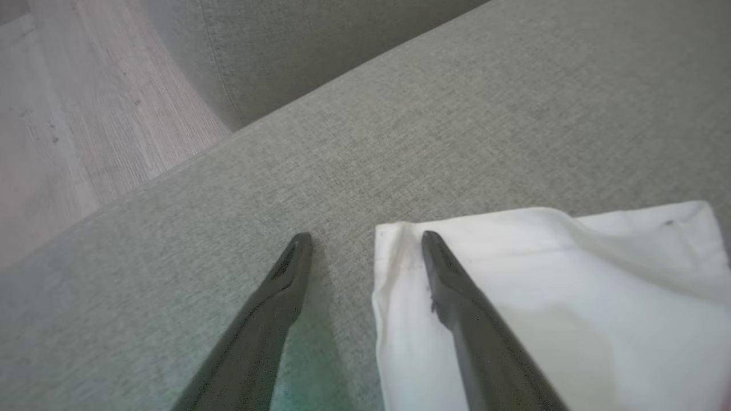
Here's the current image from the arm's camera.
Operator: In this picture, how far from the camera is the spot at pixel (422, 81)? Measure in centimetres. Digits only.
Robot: 12.8
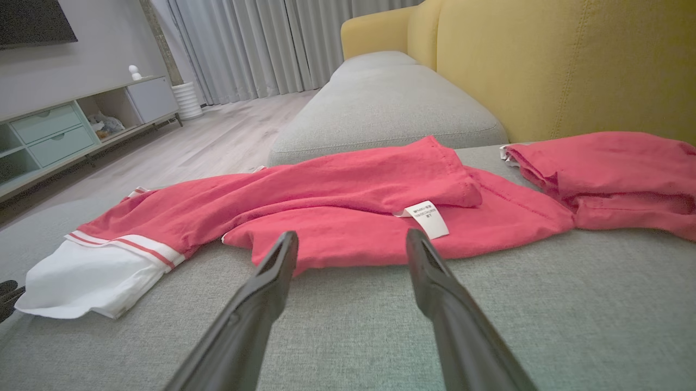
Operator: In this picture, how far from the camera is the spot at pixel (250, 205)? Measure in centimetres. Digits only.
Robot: 24.2
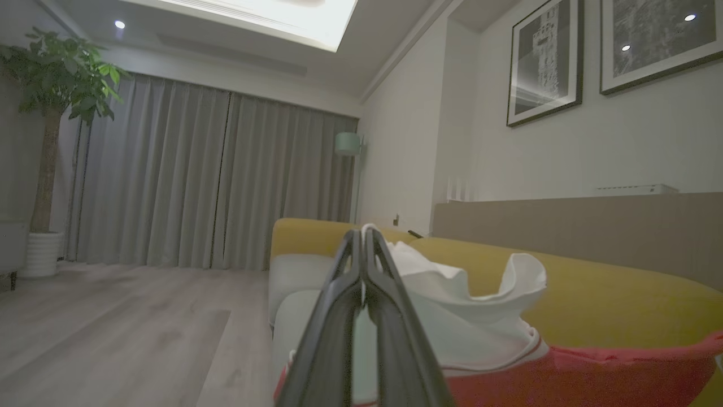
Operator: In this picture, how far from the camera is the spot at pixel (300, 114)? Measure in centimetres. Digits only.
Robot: 343.5
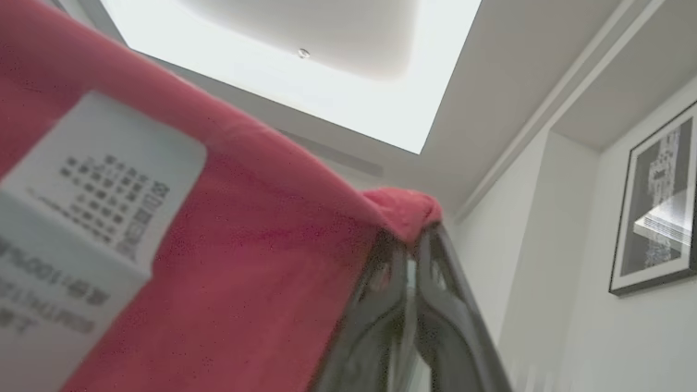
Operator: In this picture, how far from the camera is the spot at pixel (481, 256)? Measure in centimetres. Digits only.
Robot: 257.1
